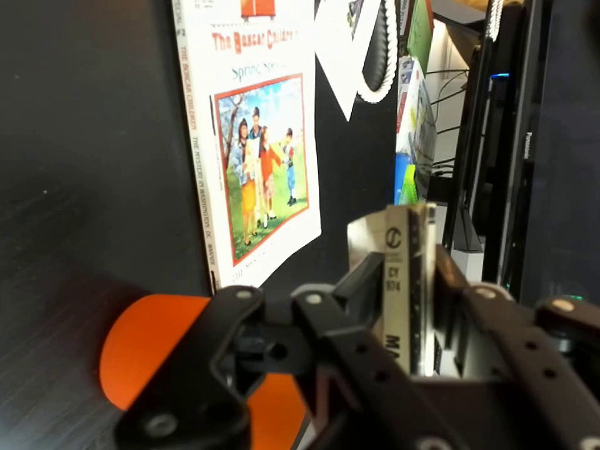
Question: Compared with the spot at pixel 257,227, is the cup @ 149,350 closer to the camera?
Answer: yes

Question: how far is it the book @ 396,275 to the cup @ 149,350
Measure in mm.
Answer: 123

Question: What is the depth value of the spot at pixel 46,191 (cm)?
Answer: 18.4

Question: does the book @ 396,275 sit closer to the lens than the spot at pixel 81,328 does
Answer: yes

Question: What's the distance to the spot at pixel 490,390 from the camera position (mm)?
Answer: 91

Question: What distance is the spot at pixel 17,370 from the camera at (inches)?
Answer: 7.2

